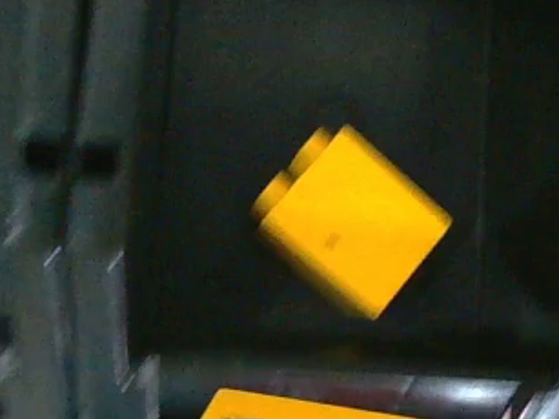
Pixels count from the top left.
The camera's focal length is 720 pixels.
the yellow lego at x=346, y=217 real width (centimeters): 4
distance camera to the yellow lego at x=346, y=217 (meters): 0.18
